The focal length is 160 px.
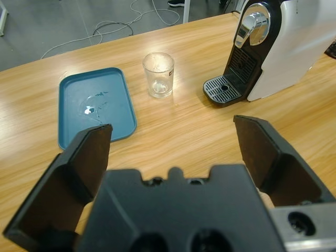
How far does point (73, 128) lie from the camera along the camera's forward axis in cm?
36.3

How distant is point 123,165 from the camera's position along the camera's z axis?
323 mm

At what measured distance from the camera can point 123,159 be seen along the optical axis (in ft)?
1.081

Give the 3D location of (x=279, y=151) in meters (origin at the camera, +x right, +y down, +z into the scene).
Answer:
(0.050, 0.007, 0.072)

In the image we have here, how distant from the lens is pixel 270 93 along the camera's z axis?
1.341ft

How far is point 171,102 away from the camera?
40.6cm

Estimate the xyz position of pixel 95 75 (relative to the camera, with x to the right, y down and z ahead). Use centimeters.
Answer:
(-21.6, -17.2, 44.4)

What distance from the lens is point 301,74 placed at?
0.396m

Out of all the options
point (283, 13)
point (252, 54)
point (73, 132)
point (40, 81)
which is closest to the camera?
point (283, 13)

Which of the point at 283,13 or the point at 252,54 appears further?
the point at 252,54

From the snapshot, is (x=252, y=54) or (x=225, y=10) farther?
(x=225, y=10)

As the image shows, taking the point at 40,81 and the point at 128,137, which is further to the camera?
the point at 40,81

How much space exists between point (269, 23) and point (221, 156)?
0.817 feet

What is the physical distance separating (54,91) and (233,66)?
0.467 metres

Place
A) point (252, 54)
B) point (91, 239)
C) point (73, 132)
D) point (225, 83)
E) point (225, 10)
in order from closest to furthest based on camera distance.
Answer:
point (91, 239) → point (252, 54) → point (73, 132) → point (225, 83) → point (225, 10)

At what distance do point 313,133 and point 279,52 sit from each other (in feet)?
0.713

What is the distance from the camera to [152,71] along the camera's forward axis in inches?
14.86

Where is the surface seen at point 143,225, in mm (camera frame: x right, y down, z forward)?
(-8, 25, 43)

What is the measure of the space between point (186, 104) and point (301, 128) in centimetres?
28.1

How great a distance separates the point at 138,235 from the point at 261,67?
366 mm

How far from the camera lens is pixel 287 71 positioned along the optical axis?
0.350 metres

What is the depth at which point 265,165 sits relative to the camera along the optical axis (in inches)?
3.16

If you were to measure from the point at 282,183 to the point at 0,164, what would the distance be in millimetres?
485
